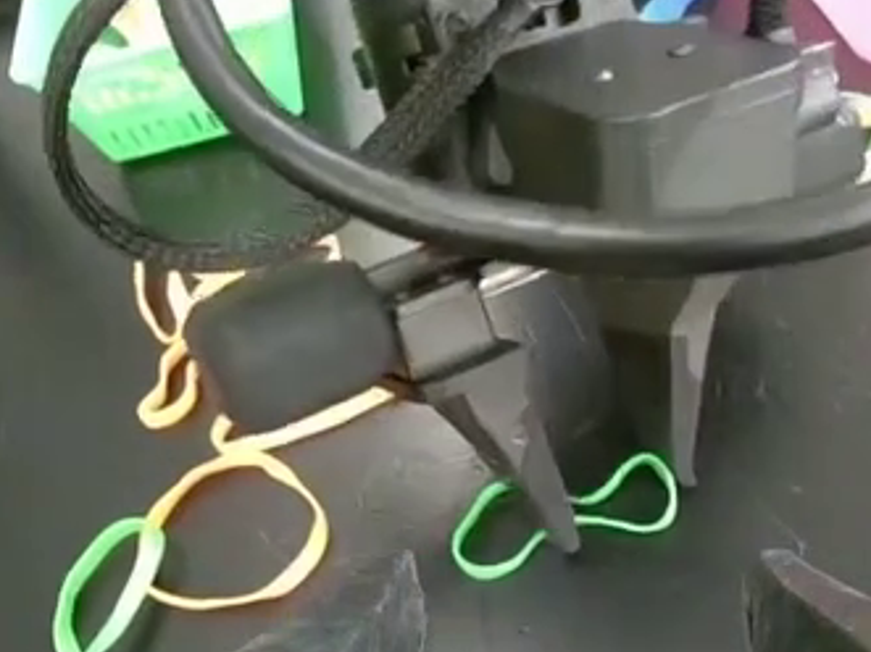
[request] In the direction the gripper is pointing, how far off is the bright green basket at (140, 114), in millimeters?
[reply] 291
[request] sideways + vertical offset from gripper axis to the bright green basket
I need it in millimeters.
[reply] left: 169, up: 61
